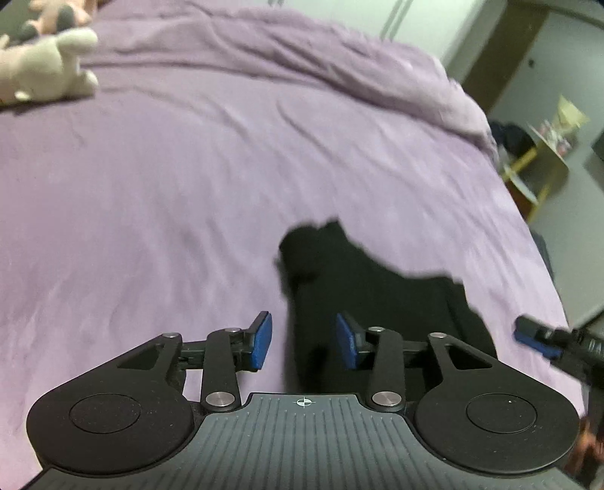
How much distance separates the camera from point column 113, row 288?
196 millimetres.

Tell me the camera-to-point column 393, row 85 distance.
630 millimetres.

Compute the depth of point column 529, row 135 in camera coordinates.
1501 millimetres.

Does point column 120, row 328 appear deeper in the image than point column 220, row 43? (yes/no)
No.

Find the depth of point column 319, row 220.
321 millimetres.

